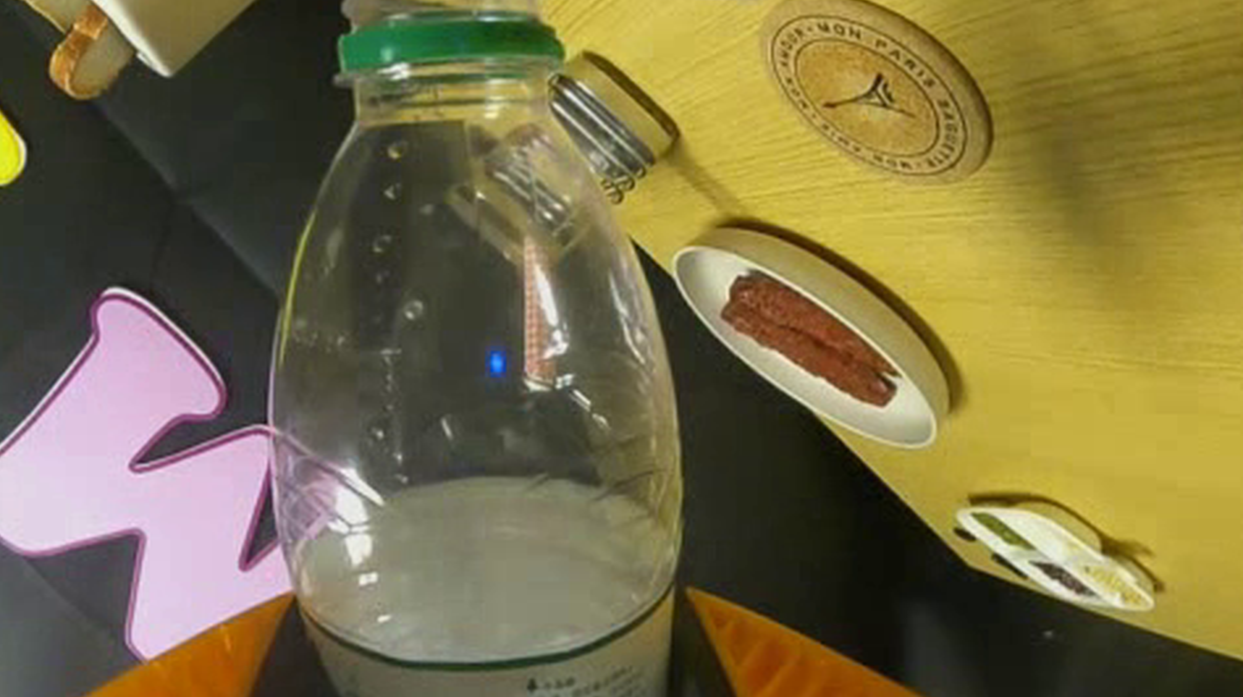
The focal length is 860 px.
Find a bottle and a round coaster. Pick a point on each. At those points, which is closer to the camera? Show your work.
Bottle: at (478, 444), depth ≈ 10.2 cm
Round coaster: at (874, 85), depth ≈ 28.8 cm
Comparison: 10.2 < 28.8
Closer: bottle
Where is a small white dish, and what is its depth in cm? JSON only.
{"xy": [725, 255], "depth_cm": 47.1}
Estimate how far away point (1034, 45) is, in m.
0.21
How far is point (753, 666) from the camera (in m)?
0.11
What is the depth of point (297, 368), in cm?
10.8
